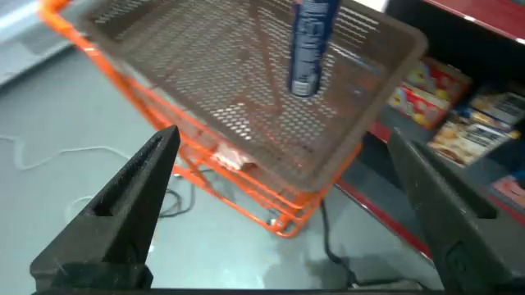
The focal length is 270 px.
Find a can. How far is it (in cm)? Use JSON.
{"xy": [310, 45], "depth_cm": 41.9}
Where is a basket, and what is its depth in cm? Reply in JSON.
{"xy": [205, 66], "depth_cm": 58.4}
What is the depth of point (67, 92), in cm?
142.7
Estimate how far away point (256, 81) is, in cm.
56.7
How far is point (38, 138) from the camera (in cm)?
137.3
